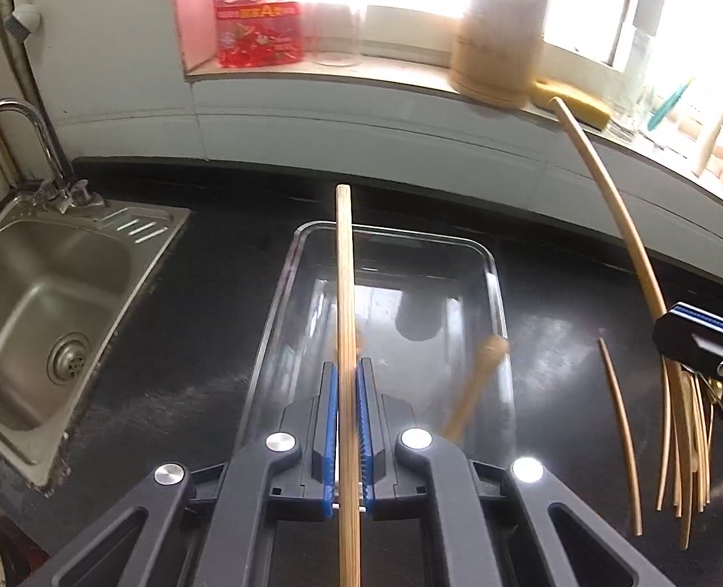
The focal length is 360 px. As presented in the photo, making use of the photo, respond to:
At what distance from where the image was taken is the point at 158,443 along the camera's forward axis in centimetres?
26.1

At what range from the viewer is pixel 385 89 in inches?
13.35

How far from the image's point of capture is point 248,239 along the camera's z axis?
413 mm

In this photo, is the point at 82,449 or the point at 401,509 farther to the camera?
the point at 82,449

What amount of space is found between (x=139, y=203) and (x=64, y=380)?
335 mm

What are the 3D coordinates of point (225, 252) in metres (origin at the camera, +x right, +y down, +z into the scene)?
(-0.160, -0.048, 0.398)

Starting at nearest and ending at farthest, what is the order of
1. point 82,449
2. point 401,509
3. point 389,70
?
point 401,509
point 82,449
point 389,70

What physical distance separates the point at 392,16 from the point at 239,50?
187mm

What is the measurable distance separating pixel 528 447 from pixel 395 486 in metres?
0.28

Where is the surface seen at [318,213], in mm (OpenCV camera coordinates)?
(-55, -102, 447)

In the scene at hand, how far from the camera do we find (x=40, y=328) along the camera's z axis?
0.47m

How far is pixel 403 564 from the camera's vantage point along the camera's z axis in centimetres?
22.1

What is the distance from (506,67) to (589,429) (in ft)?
1.22

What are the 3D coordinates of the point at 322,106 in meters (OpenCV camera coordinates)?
(-0.042, -0.213, 0.367)

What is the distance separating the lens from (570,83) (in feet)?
1.09

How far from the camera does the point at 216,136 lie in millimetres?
417

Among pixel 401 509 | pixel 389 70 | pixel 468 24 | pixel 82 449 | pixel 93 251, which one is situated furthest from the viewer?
pixel 93 251

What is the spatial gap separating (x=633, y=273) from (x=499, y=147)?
30.1 centimetres

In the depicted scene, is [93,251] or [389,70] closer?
[389,70]

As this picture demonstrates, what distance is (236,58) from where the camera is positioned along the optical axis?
334 mm

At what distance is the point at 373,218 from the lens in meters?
0.45

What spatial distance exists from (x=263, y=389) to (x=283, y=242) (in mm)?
203

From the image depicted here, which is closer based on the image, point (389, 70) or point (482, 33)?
point (482, 33)
